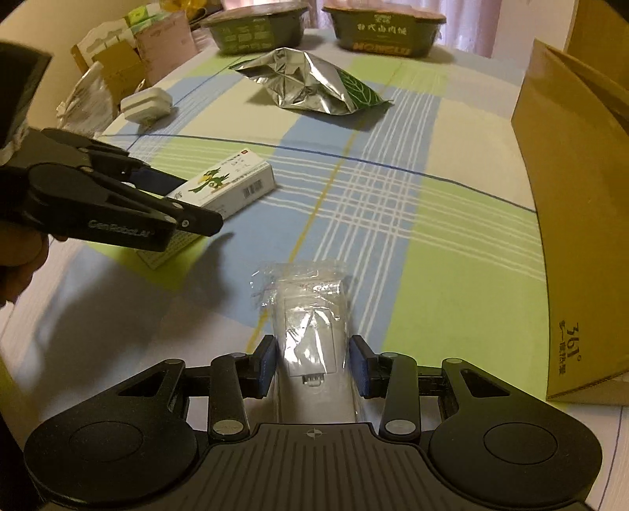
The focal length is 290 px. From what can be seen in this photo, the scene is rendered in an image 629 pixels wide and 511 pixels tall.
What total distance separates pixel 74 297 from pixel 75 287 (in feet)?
0.039

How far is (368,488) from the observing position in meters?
0.040

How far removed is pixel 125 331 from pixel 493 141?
0.397m

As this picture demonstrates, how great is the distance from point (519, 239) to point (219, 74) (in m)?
0.483

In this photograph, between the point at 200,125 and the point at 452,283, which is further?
the point at 200,125

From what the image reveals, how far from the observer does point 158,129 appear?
12.75 inches

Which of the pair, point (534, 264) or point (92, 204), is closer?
point (92, 204)

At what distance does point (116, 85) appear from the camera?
2.659ft

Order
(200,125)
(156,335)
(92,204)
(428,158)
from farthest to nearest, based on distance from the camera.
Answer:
(200,125), (428,158), (156,335), (92,204)

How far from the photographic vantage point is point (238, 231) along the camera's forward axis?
0.221 metres

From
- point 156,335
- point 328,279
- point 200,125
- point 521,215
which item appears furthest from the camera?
point 200,125

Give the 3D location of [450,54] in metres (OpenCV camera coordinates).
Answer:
(0.260, -0.412, 0.399)

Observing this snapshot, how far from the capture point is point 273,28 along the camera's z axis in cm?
37.5

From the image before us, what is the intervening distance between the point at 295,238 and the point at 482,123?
272 millimetres

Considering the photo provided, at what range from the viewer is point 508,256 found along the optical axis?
191 millimetres

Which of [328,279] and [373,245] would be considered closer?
[328,279]

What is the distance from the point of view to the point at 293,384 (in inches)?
4.94

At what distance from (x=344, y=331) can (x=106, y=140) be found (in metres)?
0.456

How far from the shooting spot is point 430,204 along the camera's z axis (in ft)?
0.723

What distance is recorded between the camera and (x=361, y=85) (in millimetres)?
281

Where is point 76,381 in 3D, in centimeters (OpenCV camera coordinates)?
(-18.8, 8.7, 16.5)

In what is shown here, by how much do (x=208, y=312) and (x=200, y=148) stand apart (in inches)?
7.68

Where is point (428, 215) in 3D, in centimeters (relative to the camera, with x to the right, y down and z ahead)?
(8.9, -4.4, 21.4)
